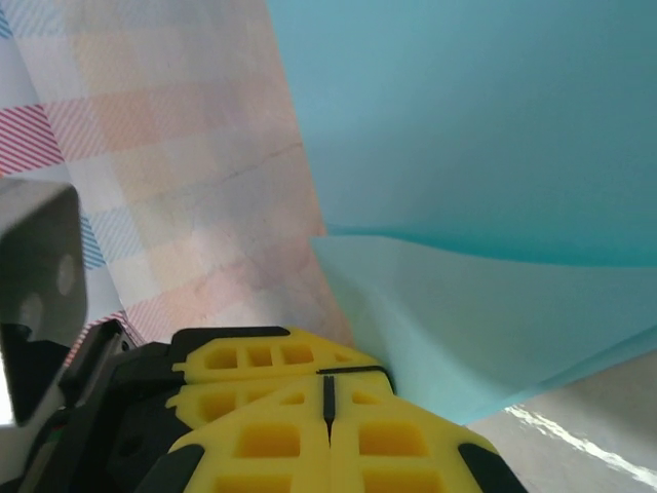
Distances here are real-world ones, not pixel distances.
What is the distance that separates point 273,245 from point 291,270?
13mm

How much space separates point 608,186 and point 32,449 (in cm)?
14.9

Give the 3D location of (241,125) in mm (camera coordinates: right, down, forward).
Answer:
(-30, -45, 148)

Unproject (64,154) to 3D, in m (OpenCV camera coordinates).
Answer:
(-0.360, -0.130, 0.555)

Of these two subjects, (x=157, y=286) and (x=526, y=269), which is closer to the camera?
(x=526, y=269)

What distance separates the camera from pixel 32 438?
0.111 meters

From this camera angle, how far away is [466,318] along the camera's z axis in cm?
9.8

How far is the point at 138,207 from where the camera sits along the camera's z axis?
1.059 ft

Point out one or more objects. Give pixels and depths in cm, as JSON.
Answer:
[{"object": "sheet", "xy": [494, 307], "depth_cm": 9.0}]

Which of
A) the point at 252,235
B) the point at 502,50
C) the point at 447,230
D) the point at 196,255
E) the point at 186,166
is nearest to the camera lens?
the point at 502,50

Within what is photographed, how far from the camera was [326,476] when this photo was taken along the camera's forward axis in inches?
2.16

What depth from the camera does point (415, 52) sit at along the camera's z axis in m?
0.083

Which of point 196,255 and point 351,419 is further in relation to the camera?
point 196,255

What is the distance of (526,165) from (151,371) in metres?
0.111

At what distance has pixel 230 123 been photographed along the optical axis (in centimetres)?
15.4

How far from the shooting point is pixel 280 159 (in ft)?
0.445

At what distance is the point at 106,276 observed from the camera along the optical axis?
26.27 inches

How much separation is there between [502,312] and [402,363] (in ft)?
0.142
